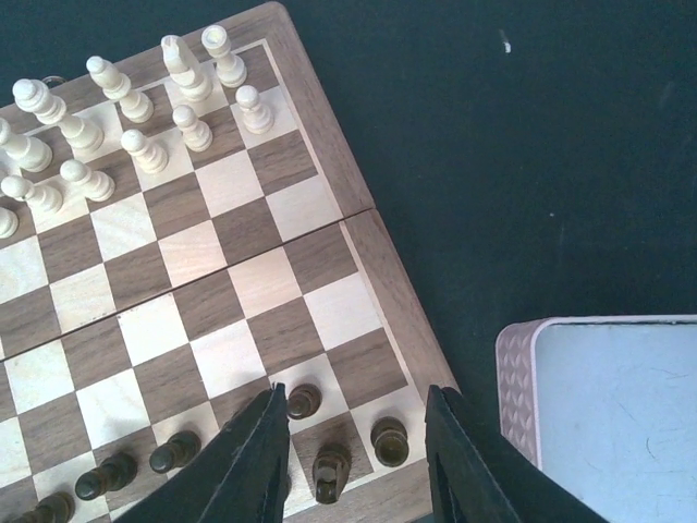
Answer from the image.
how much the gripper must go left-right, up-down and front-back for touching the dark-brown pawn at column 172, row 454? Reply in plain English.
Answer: Looks like 76 millimetres to the left, 80 millimetres down and 53 millimetres forward.
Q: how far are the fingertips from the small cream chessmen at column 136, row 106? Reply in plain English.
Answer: About 213 millimetres.
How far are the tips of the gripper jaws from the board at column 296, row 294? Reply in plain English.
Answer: My estimate: 122 millimetres.
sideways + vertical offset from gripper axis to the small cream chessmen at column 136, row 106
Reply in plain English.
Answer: The in-plane displacement from the gripper axis to the small cream chessmen at column 136, row 106 amounts to 119 millimetres to the left and 48 millimetres up.
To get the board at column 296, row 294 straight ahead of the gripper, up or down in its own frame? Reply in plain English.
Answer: In the gripper's frame, the vertical direction toward the board at column 296, row 294 is down.
